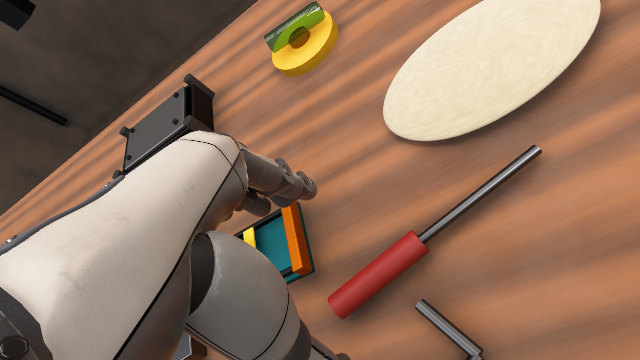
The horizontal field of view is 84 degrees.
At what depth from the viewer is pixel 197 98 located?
1.758 ft

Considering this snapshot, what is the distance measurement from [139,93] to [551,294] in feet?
10.577

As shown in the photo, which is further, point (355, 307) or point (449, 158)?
point (449, 158)

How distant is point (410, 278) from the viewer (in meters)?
0.284

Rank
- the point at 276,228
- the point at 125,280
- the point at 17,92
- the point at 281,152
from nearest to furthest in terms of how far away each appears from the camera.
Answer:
the point at 125,280 → the point at 276,228 → the point at 281,152 → the point at 17,92

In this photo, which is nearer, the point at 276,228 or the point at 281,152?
the point at 276,228

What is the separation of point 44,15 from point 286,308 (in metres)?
3.122

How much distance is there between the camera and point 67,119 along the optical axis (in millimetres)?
2979

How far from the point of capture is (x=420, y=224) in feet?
0.977

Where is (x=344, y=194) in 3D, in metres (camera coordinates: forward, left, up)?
(0.353, -0.024, -0.014)

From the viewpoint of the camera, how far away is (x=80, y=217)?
0.080 m

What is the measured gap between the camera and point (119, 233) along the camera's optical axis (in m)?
0.077

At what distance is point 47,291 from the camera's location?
6.4 centimetres

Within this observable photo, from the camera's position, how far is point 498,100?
0.288 meters

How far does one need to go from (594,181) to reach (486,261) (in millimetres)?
90

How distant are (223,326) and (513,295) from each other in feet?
0.718

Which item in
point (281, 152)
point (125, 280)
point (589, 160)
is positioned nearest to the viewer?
point (125, 280)

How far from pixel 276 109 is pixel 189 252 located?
39.9 centimetres

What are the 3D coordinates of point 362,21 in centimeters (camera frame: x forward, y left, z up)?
(45.1, -5.4, 20.2)

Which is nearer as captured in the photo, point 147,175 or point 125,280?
point 125,280

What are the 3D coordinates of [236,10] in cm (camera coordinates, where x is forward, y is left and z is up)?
(255.9, 60.4, 122.6)

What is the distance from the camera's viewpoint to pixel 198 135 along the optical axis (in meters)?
0.130

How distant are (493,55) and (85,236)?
32.9cm
